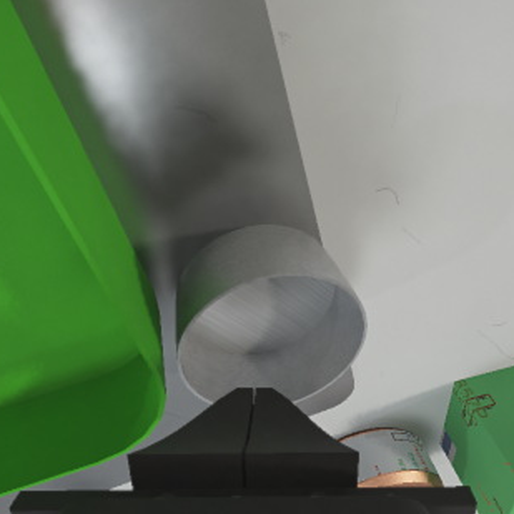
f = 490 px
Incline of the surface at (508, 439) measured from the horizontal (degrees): 90
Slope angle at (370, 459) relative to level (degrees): 90
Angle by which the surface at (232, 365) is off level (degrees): 85
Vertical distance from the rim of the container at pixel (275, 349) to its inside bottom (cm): 2.7
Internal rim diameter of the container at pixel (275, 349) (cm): 6.7
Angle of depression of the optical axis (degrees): 52
